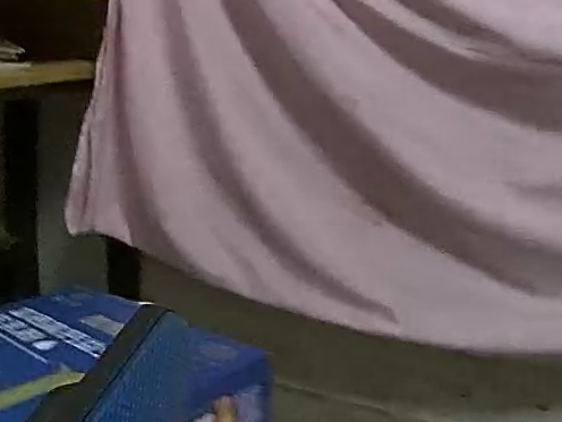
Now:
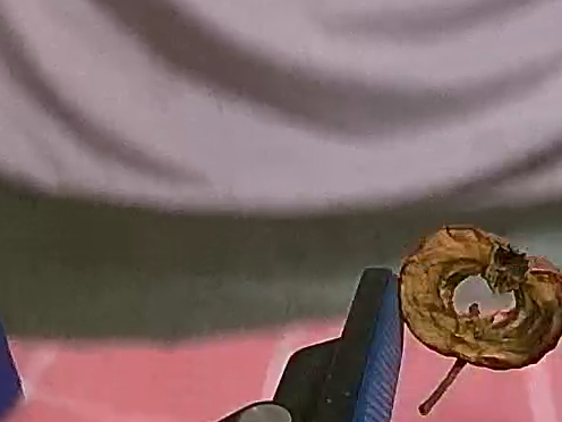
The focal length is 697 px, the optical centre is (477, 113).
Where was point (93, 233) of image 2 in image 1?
[270, 337]
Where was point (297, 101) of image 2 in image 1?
[483, 253]
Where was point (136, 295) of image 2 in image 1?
[299, 399]
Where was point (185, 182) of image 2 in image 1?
[368, 309]
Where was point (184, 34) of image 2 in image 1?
[386, 179]
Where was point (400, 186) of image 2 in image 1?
out of view
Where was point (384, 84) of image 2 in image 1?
out of view
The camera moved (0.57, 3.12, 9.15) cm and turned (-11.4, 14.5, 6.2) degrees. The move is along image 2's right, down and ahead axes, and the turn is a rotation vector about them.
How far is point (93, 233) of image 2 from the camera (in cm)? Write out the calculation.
In image 1: (270, 337)
Lens distortion: too large to triangulate
Depth by eye: about 101.5 cm
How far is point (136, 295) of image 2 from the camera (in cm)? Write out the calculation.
In image 1: (299, 399)
Lens distortion: too large to triangulate
Depth by eye: about 106.4 cm
